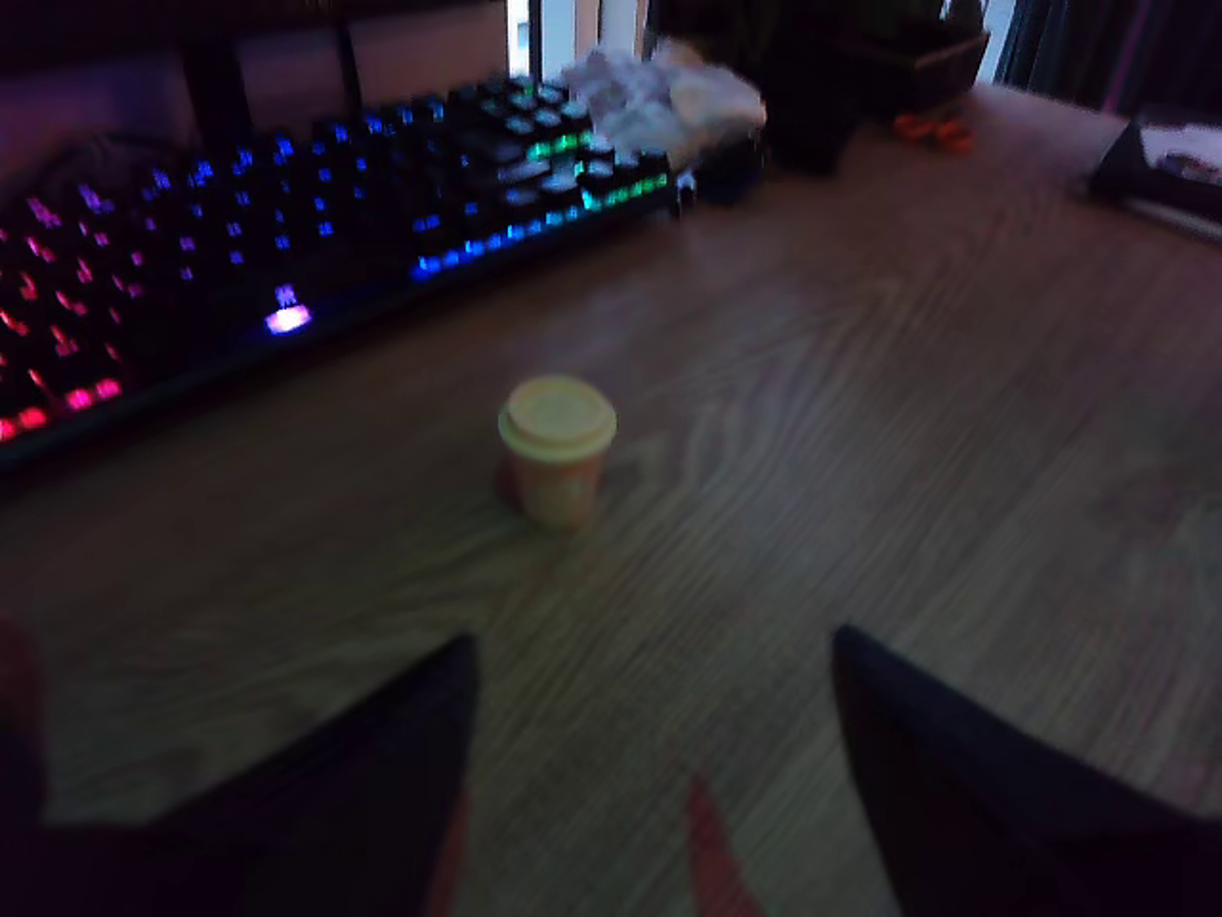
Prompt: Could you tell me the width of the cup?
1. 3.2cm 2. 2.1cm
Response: 1

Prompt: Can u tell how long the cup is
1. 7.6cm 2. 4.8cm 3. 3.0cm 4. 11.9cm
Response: 2

